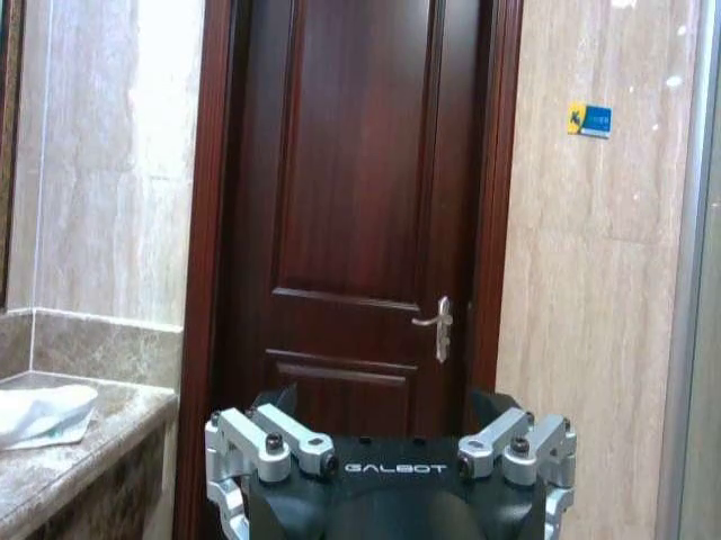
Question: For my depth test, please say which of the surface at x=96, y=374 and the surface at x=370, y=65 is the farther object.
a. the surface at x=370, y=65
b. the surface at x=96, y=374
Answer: a

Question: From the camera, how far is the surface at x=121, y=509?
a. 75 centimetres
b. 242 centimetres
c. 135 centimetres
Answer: a

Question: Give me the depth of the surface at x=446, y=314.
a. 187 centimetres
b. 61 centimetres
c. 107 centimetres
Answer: c

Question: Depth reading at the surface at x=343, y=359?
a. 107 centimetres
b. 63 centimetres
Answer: a

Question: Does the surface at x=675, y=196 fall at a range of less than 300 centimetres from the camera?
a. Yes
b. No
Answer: a

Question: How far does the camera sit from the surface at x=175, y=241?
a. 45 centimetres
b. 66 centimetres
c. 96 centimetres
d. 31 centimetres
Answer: c

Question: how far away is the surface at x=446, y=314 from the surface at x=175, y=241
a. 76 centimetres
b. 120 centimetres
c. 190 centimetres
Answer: a

